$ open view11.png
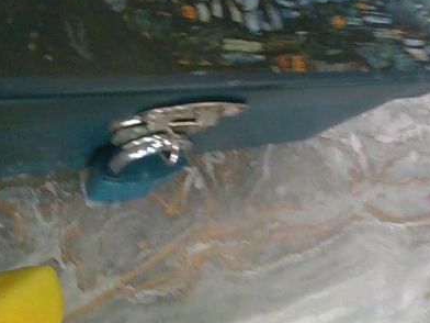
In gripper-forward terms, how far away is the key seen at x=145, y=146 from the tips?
18 mm.
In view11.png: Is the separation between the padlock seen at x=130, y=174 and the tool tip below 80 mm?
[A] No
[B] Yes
B
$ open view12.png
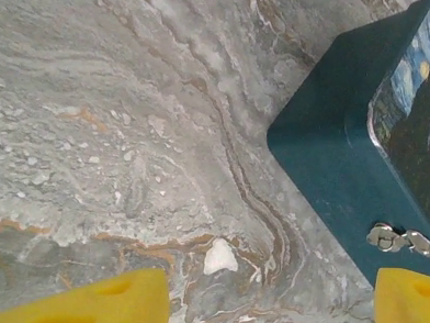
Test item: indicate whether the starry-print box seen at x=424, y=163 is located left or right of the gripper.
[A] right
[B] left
A
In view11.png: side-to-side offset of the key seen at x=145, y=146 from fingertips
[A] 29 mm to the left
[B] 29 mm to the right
A
